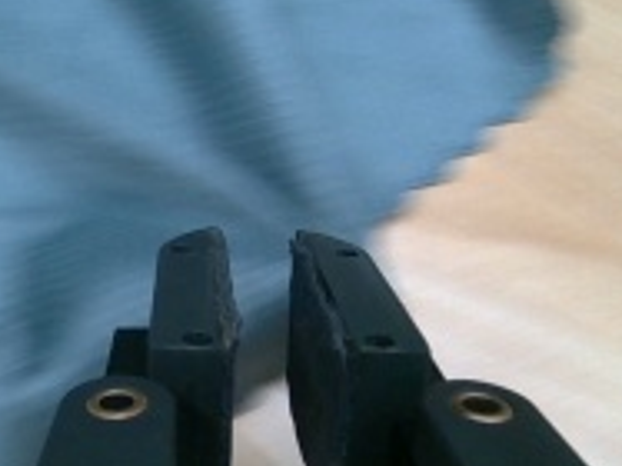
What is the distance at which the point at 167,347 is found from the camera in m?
0.075

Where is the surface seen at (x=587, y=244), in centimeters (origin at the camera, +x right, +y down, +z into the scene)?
(5.6, 0.3, 15.9)

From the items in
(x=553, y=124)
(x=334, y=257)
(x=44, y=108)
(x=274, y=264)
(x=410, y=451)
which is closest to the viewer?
(x=410, y=451)

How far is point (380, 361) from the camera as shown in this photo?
0.076 m

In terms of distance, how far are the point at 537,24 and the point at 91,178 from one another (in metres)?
0.119

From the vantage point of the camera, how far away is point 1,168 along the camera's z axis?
0.473 ft

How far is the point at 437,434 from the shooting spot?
7.0 centimetres

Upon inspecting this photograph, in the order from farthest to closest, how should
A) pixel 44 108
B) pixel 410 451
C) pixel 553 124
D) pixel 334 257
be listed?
pixel 553 124 > pixel 44 108 > pixel 334 257 > pixel 410 451

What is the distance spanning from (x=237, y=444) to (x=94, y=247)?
44mm

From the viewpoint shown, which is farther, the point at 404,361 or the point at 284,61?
the point at 284,61

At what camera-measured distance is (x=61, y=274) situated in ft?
0.411

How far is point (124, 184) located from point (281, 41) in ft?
0.186

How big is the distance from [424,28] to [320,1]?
27 mm

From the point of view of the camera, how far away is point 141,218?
5.42 inches

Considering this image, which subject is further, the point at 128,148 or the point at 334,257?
the point at 128,148

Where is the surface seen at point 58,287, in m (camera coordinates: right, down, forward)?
(-0.045, 0.010, 0.123)

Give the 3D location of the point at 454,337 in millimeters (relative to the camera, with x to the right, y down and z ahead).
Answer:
(27, 20, 143)

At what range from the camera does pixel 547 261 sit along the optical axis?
15.6 centimetres

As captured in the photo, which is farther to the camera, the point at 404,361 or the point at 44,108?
the point at 44,108

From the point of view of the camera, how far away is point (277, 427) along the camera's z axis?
125 mm

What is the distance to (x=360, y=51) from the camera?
18.2 cm

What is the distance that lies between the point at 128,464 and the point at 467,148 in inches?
4.96

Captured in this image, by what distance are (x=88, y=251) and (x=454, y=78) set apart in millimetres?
99
